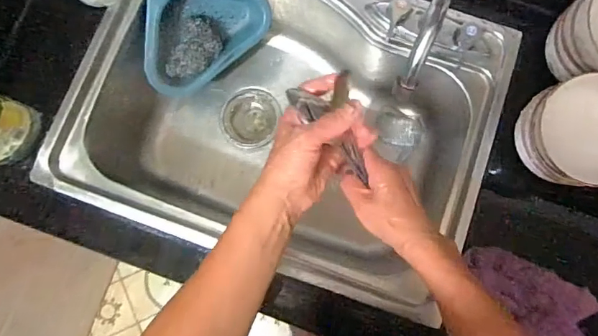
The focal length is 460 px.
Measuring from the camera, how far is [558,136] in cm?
54.6

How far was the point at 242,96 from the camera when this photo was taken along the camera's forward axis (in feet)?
2.773

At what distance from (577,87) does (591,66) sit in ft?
0.091

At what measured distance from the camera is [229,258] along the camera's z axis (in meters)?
0.395

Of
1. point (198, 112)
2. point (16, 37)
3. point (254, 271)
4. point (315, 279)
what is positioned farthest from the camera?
point (198, 112)

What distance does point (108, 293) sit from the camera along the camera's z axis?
1.343m

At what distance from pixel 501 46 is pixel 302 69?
0.352m

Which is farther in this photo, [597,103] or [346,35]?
[346,35]

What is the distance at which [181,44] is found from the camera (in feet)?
2.404

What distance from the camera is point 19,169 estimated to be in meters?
0.632

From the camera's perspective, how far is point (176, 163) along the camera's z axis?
2.737ft

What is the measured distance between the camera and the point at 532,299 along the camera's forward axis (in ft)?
1.880

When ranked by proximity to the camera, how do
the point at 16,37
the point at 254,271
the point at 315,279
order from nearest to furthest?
the point at 254,271
the point at 315,279
the point at 16,37

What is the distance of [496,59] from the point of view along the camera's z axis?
2.081 feet

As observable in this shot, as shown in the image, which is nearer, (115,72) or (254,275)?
(254,275)

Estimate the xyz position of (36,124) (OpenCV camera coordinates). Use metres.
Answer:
(-0.356, -0.060, 0.639)

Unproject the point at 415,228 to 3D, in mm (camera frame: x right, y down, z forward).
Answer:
(116, 60, 455)

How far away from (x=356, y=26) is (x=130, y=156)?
402 mm

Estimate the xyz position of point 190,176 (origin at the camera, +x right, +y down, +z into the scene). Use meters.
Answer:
(-0.194, 0.015, 0.842)

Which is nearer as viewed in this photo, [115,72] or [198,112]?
[115,72]

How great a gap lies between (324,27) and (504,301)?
18.90 inches

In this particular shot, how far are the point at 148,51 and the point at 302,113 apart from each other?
0.376m

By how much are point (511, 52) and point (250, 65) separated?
17.61 inches
